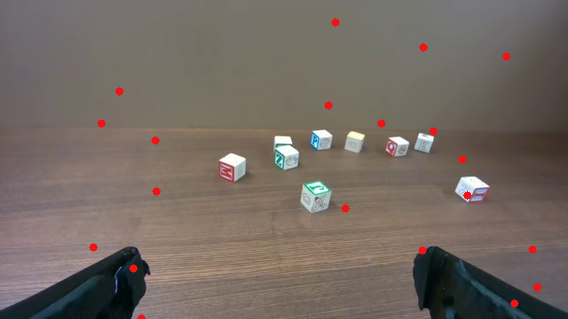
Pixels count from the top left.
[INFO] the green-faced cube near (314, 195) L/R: Right
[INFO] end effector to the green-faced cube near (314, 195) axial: 0.255 m
